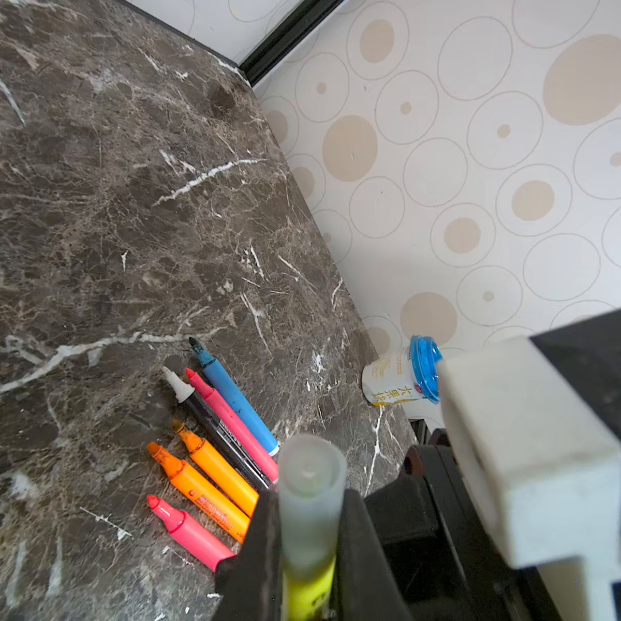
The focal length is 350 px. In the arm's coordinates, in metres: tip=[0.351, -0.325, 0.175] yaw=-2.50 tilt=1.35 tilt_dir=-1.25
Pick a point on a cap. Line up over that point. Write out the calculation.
Cap: at (311, 472)
Where the gripper would land: (40, 563)
Offset right in the picture ≈ -0.022 m (as if seen from straight overhead; perspective puts the point's pixel right of the landing spot)
Offset up in the picture ≈ 0.000 m
Picture right, in the arm's axes = (cos(yaw), sin(yaw)) = (cos(-2.50), sin(-2.50)) = (-0.801, -0.598)
Picture up, in the arm's axes = (-sin(yaw), cos(yaw)) = (0.598, -0.801)
Move = offset right × picture right + offset up × picture up = -0.022 × (-0.801, -0.598) + 0.000 × (0.598, -0.801) = (0.018, 0.013) m
Goal = tip + move = (0.351, -0.325) + (0.018, 0.013) = (0.369, -0.312) m
Distance to move = √(0.018² + 0.013²) = 0.022 m
Lined up already (within 0.02 m)? 0.022 ≥ 0.02, so no
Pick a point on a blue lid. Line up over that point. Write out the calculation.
Blue lid: at (426, 369)
Where the gripper would land: (40, 563)
Offset right in the picture ≈ 0.345 m
Offset up in the picture ≈ 0.233 m
Picture right, in the arm's axes = (cos(yaw), sin(yaw)) = (cos(-2.50), sin(-2.50)) = (-0.801, -0.598)
Picture up, in the arm's axes = (-sin(yaw), cos(yaw)) = (0.598, -0.801)
Move = offset right × picture right + offset up × picture up = 0.345 × (-0.801, -0.598) + 0.233 × (0.598, -0.801) = (-0.137, -0.393) m
Goal = tip + move = (0.351, -0.325) + (-0.137, -0.393) = (0.214, -0.718) m
Distance to move = √((-0.137)² + (-0.393)²) = 0.416 m
Lined up already (within 0.02 m)? 0.416 ≥ 0.02, so no
